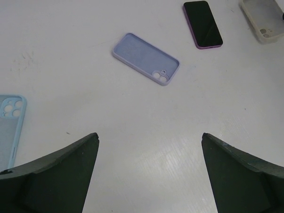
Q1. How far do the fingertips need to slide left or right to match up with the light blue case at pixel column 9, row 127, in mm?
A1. left 269 mm

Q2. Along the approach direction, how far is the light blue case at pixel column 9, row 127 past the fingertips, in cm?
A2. 12.2 cm

